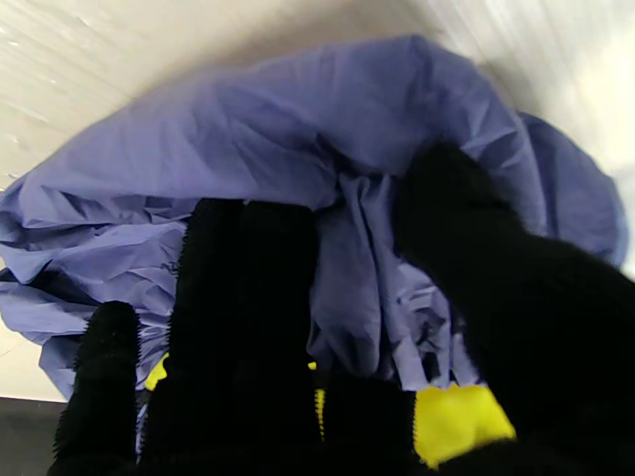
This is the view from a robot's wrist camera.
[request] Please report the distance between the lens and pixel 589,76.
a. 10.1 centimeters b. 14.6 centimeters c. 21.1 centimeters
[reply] b
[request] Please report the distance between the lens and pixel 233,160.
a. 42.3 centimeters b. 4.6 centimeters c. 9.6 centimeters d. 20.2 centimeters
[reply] c
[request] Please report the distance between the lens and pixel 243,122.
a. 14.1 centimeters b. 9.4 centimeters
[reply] b
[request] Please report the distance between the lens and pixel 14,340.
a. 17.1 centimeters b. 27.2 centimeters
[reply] b
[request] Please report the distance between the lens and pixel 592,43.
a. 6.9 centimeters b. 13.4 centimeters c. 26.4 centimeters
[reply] b
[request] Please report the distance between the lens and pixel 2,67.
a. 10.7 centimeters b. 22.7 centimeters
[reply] a
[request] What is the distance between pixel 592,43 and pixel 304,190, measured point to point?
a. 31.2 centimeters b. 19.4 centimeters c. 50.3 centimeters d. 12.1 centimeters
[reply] d
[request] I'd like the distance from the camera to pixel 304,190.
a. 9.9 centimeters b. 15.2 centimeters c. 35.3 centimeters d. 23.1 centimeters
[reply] a
